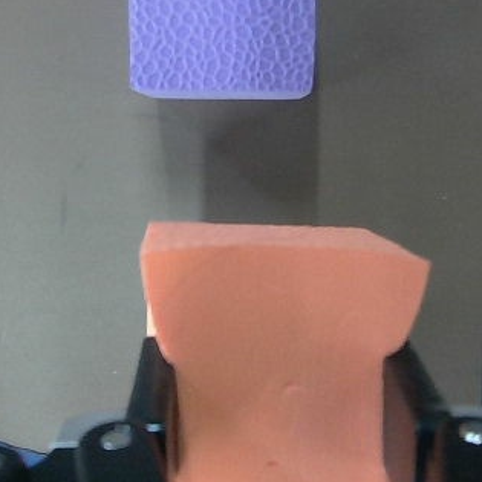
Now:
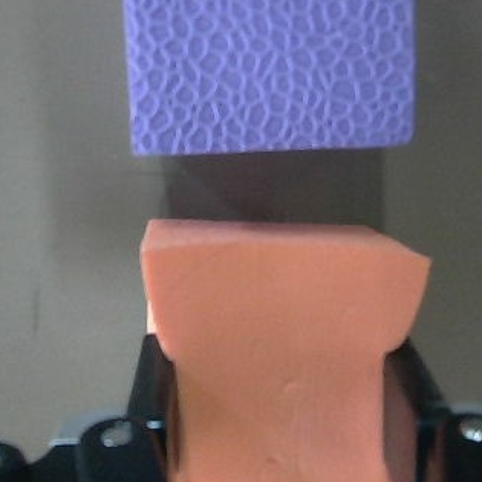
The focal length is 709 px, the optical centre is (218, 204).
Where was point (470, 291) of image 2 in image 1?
[378, 215]
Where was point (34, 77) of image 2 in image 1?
[69, 42]
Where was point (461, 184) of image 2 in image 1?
[374, 136]
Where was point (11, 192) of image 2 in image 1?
[48, 124]
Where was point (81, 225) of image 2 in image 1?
[96, 151]
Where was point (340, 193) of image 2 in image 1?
[285, 137]
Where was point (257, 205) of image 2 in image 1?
[224, 143]
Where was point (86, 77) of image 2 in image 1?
[106, 44]
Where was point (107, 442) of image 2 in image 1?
on the gripper
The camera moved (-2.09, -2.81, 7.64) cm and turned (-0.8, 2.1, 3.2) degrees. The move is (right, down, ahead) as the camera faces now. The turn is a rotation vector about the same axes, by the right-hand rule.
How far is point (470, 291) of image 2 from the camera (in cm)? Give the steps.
In image 1: (378, 215)
Lens distortion: small
With the camera's turn undone = (378, 215) rotated by (0.8, -2.1, -3.2) degrees = (351, 197)
Parallax in x = 351 - 470 = -119 px
Pixels from centre = 351 - 218 = 133 px
Depth = (focal length · move right - pixels from centre · move ahead) / parallax = (709 · (-2.09) - 133 · 7.64) / (-119) = (-1481.81 - 1016.12) / (-119) = -2497.93 / (-119) = 21.0 cm
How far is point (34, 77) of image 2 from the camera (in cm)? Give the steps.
In image 1: (69, 42)
Lens distortion: small
With the camera's turn undone = (69, 42) rotated by (0.8, -2.1, -3.2) degrees = (32, 40)
Parallax in y = 40 - 77 = -37 px
Pixels from centre = 40 - 204 = -164 px
Depth = (focal length · move down - pixels from centre · move ahead) / parallax = (709 · (-2.81) - (-164) · 7.64) / (-37) = (-1992.29 - (-1252.96)) / (-37) = -739.33 / (-37) = 20.0 cm
